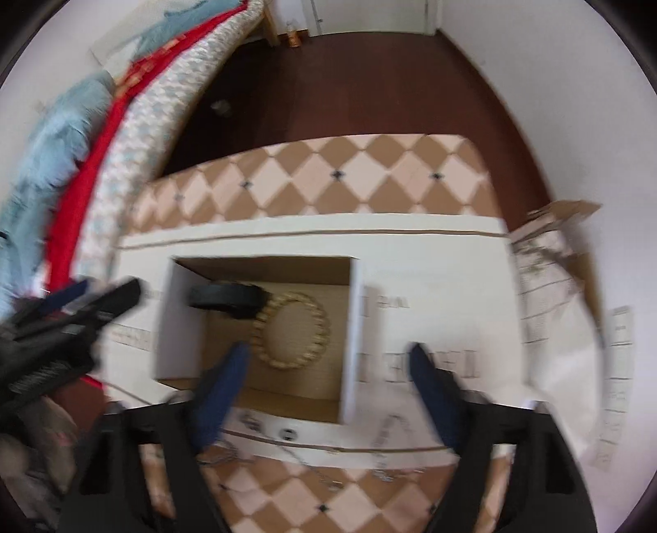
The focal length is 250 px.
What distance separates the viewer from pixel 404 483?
187mm

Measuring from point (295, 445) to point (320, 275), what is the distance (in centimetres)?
17.4

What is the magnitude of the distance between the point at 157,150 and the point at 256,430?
2.009ft

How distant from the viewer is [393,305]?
0.781ft

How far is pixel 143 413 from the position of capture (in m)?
0.064

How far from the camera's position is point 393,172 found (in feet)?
0.906

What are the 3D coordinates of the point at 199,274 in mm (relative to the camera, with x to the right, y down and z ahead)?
(-133, -5, 243)

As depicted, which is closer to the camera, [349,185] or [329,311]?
[329,311]

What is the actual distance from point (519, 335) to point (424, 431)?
141 millimetres

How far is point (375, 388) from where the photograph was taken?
0.220 metres

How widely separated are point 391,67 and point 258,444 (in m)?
1.574

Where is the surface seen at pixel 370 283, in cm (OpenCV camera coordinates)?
(4.3, 0.5, 24.7)

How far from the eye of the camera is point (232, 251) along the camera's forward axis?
0.927ft

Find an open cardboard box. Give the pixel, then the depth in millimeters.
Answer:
(355, 328), 169 millimeters

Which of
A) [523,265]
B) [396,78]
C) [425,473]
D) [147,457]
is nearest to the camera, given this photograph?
[425,473]

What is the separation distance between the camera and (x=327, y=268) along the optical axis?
0.209 metres

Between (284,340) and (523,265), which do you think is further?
(523,265)

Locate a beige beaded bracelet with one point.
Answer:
(293, 332)

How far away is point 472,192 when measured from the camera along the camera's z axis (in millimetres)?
254
